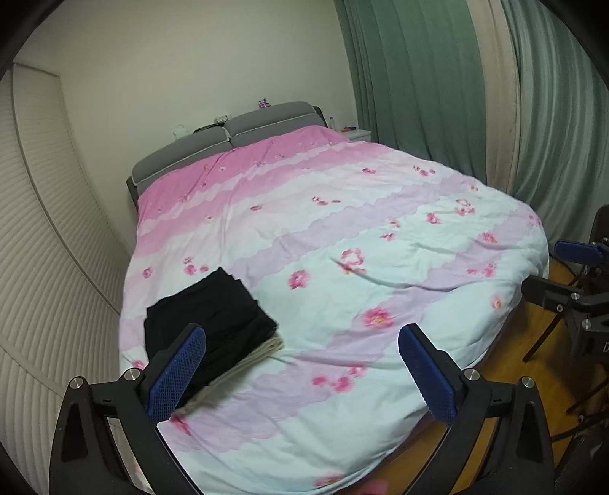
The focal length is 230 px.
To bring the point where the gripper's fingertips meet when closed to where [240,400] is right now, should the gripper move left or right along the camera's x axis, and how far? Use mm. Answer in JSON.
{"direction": "left", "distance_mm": 137}

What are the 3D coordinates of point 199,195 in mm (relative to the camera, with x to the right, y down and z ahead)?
(-591, -362, 1241)

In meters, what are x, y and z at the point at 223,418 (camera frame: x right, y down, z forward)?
(-0.172, 0.352, 0.408)

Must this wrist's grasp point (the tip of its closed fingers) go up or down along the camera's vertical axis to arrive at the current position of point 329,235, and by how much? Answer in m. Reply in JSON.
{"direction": "up", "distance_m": 0.111}

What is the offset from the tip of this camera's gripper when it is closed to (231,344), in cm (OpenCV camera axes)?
(-14.7, 14.5, 32.3)

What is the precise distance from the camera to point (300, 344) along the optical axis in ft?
1.74

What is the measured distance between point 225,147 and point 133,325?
5.351 feet

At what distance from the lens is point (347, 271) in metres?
0.66

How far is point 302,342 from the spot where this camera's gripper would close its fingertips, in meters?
0.43

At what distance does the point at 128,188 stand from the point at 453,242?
228.7 cm

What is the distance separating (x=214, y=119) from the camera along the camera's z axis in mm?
1815

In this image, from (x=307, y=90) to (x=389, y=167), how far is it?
1.64 m

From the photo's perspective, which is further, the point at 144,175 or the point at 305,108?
the point at 305,108

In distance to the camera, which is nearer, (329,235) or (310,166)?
(329,235)

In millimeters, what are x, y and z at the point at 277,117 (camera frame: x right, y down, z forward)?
(-222, -1274, 1863)

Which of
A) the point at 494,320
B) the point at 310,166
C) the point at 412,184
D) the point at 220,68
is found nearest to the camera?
the point at 494,320

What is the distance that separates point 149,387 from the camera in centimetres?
6.4

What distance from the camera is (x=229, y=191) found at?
3.879ft

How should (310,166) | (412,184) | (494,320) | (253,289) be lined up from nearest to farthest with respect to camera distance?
(494,320) < (253,289) < (412,184) < (310,166)

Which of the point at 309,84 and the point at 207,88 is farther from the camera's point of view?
the point at 309,84

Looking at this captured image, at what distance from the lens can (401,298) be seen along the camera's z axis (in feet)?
1.86

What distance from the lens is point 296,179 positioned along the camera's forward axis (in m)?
1.12

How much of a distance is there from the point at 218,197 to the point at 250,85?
145.7 centimetres

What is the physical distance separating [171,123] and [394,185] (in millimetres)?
1964

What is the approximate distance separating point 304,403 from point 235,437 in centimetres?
16.8

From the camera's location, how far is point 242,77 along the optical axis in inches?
66.31

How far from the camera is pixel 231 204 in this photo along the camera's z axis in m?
1.05
